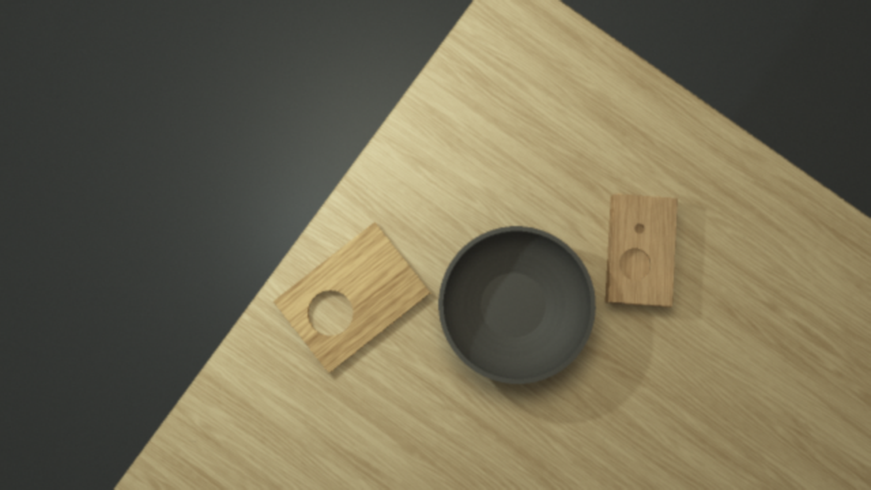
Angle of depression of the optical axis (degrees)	85 deg
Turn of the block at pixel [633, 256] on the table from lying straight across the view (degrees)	86 deg
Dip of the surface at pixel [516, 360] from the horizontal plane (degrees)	36 deg
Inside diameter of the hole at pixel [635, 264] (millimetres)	33 mm
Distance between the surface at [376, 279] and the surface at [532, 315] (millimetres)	168 mm
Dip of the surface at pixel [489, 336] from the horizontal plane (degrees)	26 deg
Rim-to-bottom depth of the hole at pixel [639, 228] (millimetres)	6 mm
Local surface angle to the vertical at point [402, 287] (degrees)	90 deg
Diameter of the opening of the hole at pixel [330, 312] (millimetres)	47 mm
